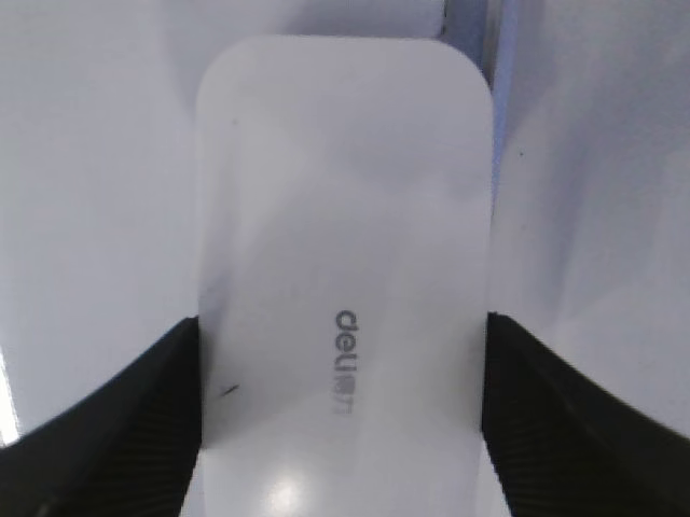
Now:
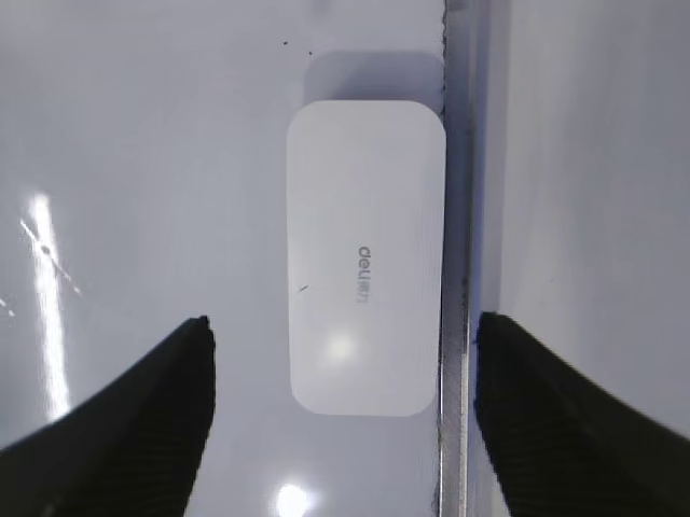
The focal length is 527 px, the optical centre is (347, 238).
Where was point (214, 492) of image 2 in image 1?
out of view
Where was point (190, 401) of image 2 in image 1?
on the gripper
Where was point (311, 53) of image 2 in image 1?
out of view
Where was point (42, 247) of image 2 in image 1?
out of view
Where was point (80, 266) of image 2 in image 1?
out of view
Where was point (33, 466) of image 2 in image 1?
on the gripper
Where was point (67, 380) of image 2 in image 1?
out of view
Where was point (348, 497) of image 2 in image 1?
out of view
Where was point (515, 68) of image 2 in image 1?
out of view
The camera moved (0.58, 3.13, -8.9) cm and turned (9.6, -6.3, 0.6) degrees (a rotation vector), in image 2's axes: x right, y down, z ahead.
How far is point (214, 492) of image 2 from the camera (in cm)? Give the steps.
In image 1: out of view, so can't triangulate
Depth by eye ≈ 27.8 cm
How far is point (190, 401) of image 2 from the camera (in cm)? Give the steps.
In image 1: it moves with the camera, so can't triangulate
Depth by eye ≈ 10.4 cm
